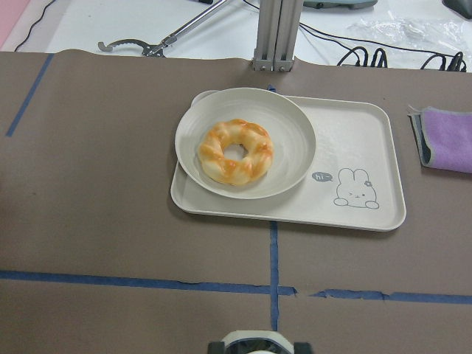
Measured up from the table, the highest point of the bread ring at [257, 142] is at 34 millimeters.
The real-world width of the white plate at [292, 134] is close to 197 millimeters.
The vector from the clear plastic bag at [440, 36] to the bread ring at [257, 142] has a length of 663 millimeters.
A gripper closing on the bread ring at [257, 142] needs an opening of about 99 millimeters.
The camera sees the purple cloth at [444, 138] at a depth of 509 millimeters.
